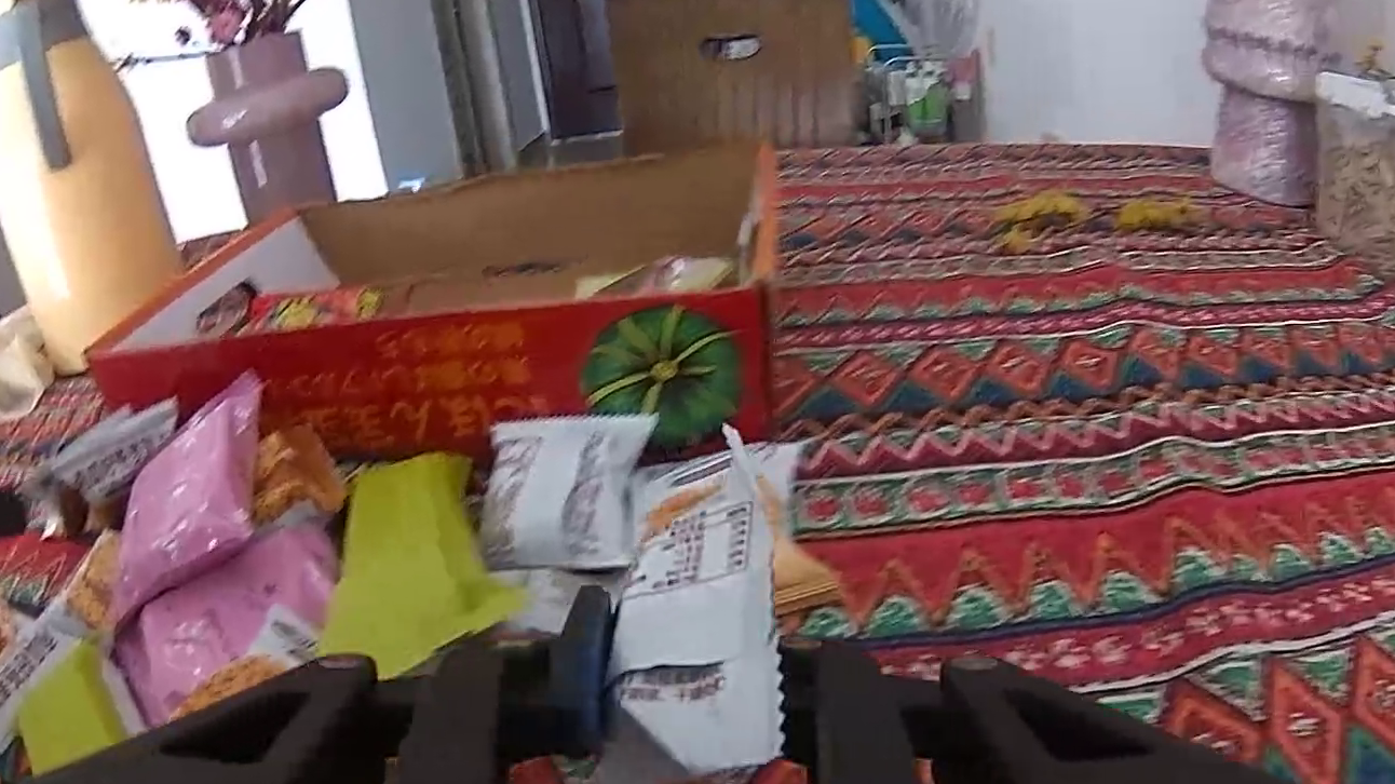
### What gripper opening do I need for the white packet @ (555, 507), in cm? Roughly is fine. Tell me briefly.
The breadth of the white packet @ (555, 507) is about 5 cm.

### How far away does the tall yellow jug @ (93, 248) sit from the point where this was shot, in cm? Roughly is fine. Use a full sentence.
Looking through the camera, the tall yellow jug @ (93, 248) is about 47 cm away.

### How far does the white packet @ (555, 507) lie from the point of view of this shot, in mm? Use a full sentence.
In camera coordinates, the white packet @ (555, 507) has a depth of 258 mm.

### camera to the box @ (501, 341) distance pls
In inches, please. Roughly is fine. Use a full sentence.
Relative to the camera, the box @ (501, 341) sits at a depth of 11 in.

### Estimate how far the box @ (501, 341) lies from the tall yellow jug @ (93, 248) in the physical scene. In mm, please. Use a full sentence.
The direct distance between the tall yellow jug @ (93, 248) and the box @ (501, 341) works out to 412 mm.

